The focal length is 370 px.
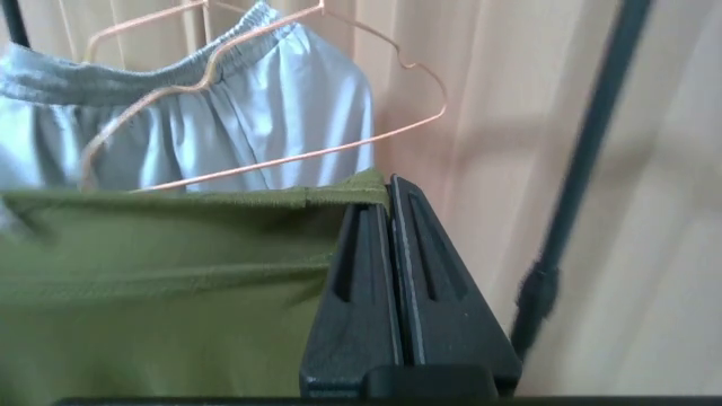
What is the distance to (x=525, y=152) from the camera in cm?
52.0

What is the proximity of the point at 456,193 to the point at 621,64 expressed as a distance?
0.323 metres

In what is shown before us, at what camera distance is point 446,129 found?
535 mm

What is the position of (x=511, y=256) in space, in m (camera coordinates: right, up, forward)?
(0.250, -0.086, 0.601)

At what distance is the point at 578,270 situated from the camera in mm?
577

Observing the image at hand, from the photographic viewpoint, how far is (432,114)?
0.530 m

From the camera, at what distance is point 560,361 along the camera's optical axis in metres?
0.673

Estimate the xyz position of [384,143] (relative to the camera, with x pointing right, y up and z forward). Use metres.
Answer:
(0.037, 0.095, 0.573)

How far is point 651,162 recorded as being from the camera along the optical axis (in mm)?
481

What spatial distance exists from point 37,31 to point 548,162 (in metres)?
0.881

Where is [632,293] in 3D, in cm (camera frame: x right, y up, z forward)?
(43.3, -14.2, 57.3)

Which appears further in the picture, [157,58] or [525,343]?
[157,58]

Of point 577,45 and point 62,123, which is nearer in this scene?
point 62,123

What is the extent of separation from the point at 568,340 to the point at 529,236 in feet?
0.755

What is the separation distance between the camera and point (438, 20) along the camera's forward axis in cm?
47.1

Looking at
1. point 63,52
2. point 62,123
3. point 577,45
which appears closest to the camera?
point 62,123

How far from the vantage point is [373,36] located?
50.0 cm

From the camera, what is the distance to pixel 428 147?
21.85 inches

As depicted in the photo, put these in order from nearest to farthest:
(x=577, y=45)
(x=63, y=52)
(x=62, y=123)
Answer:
1. (x=62, y=123)
2. (x=577, y=45)
3. (x=63, y=52)

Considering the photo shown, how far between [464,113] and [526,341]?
12.18 inches

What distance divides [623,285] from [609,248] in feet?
0.247

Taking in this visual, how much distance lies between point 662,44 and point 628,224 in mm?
244
